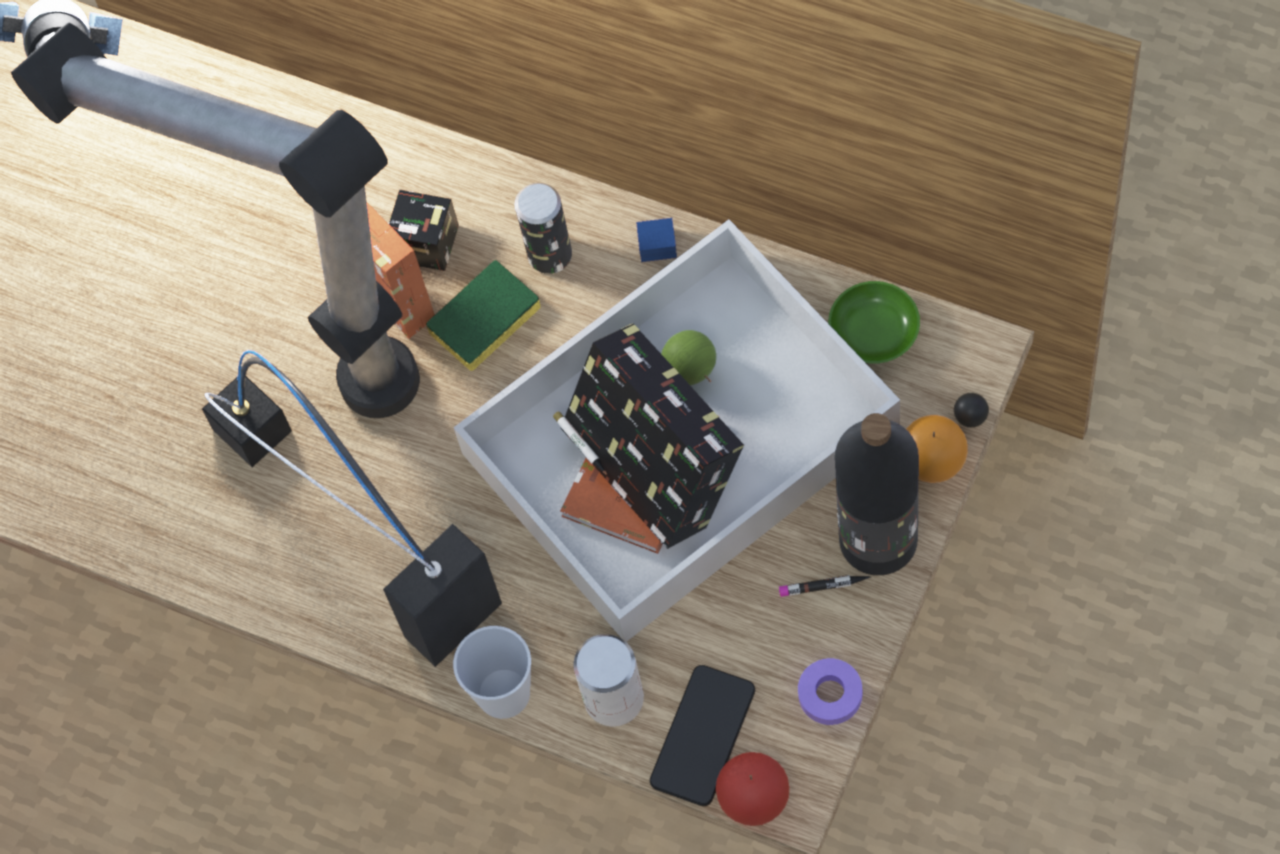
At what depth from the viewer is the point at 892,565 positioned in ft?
10.813

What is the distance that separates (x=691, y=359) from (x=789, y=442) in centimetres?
14.6

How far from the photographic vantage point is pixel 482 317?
11.343 ft

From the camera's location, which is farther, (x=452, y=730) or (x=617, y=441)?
(x=452, y=730)

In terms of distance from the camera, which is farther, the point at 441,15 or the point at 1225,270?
the point at 1225,270

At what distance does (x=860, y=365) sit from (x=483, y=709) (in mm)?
568

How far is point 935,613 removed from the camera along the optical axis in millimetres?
4243

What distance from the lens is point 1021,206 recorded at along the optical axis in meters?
3.777

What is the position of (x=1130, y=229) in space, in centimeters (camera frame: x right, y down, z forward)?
(73.3, -29.5, 446.4)

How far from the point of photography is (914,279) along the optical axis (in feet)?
13.422

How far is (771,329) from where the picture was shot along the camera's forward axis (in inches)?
135.73

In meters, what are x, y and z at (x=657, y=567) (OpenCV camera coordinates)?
(0.020, 0.157, 3.340)

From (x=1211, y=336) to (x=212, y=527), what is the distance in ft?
5.462

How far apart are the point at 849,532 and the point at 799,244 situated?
3.211 ft

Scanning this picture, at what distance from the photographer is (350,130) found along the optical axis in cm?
284.5

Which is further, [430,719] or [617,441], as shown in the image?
[430,719]

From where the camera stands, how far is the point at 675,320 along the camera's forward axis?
346.2cm
